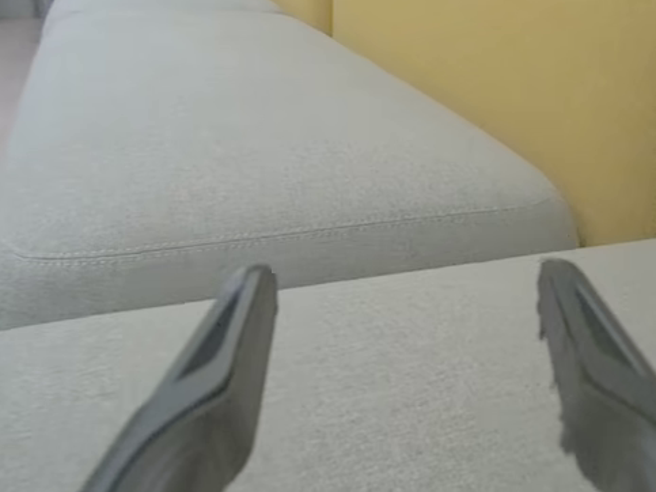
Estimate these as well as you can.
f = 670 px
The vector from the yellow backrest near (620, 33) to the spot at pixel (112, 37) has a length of 83.9cm.
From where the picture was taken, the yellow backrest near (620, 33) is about 63.3cm away.
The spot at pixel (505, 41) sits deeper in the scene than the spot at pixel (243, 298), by 73.5cm.
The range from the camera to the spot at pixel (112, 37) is 114.3cm.
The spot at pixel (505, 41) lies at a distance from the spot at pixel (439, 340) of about 59.9cm.
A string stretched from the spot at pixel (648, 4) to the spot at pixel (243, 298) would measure 63.5cm.
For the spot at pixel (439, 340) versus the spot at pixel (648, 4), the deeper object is the spot at pixel (648, 4).
